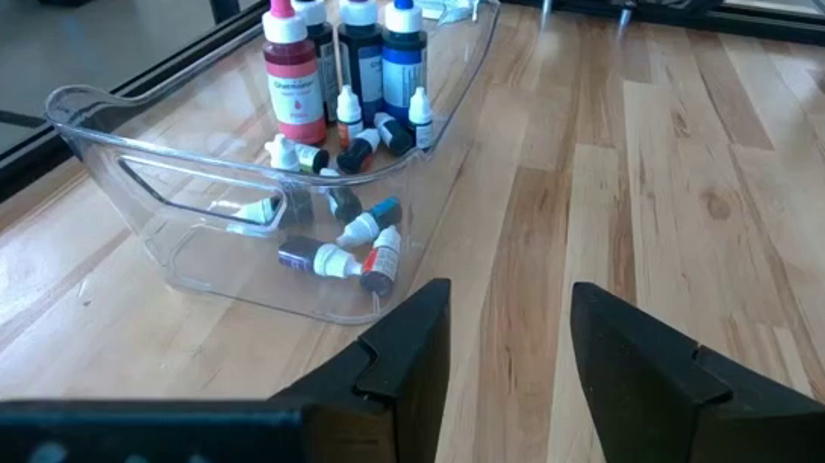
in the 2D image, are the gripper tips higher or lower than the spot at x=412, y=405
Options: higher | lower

higher

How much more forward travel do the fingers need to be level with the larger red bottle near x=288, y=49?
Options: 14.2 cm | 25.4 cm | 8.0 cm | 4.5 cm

25.4 cm

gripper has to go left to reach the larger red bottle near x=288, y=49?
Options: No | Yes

Yes

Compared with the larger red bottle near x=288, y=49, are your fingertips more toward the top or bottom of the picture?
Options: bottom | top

bottom

